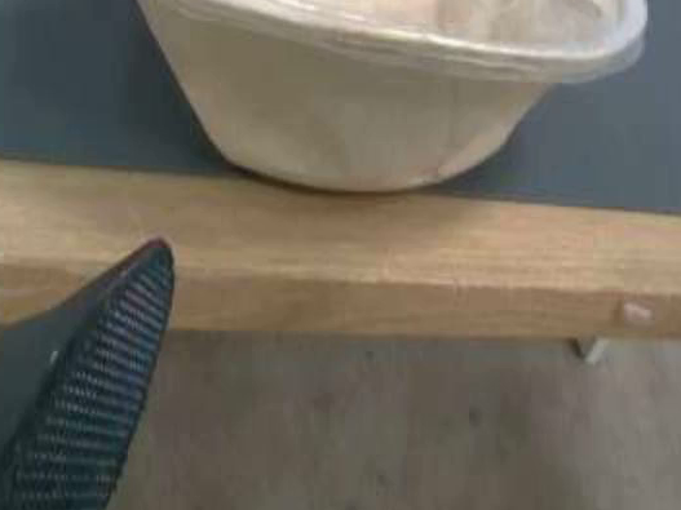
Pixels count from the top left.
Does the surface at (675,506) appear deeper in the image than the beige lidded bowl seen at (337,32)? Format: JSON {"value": true}
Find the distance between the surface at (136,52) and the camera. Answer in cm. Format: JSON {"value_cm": 25}
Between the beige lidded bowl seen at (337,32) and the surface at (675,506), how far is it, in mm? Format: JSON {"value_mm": 1151}
